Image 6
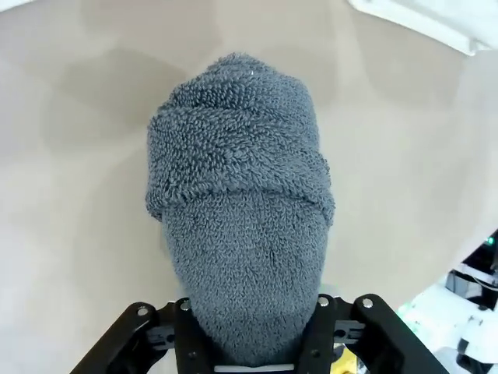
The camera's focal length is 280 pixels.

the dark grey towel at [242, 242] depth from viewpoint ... 8 centimetres
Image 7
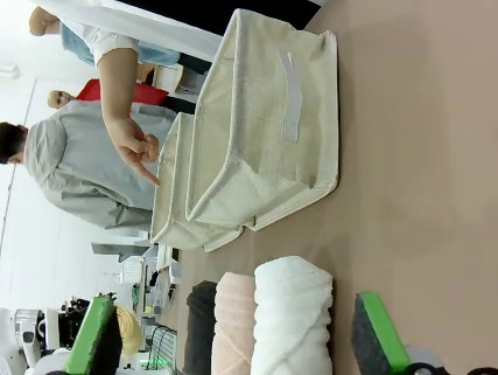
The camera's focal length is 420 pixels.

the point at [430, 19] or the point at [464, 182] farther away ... the point at [430, 19]
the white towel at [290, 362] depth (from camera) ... 39 centimetres
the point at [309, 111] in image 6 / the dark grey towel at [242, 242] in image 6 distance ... 5 centimetres
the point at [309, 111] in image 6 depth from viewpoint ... 10 centimetres
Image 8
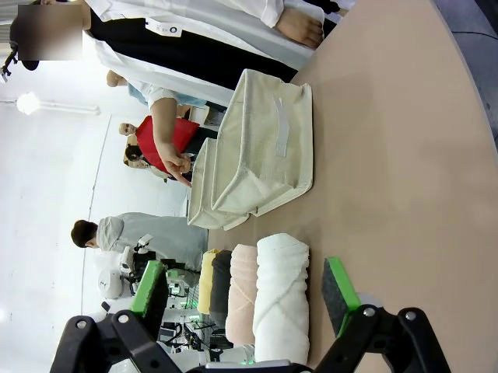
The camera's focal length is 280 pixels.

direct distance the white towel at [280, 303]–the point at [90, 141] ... 497 centimetres
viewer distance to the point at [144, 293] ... 10 centimetres
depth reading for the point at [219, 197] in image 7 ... 52 centimetres
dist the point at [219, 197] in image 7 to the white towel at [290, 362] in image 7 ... 22 centimetres
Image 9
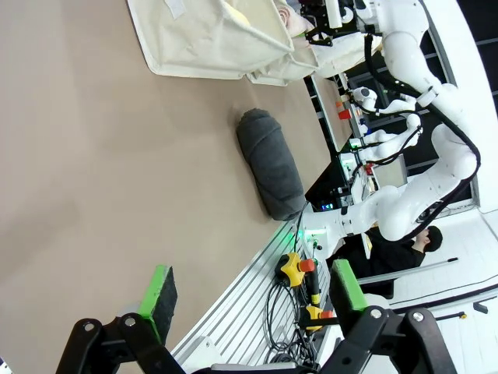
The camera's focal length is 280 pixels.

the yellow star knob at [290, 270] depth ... 79 centimetres
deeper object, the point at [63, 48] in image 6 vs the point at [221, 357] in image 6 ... the point at [63, 48] in image 6
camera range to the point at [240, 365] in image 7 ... 55 centimetres
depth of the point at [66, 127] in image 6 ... 13 centimetres
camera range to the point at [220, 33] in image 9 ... 32 centimetres
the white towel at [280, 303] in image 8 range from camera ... 39 centimetres
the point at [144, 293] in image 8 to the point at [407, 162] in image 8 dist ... 29 centimetres
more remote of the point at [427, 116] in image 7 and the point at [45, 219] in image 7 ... the point at [45, 219] in image 7
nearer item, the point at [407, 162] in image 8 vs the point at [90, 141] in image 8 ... the point at [407, 162] in image 8
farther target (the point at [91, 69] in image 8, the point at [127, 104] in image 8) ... the point at [127, 104] in image 8
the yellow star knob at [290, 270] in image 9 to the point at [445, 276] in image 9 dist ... 324 centimetres
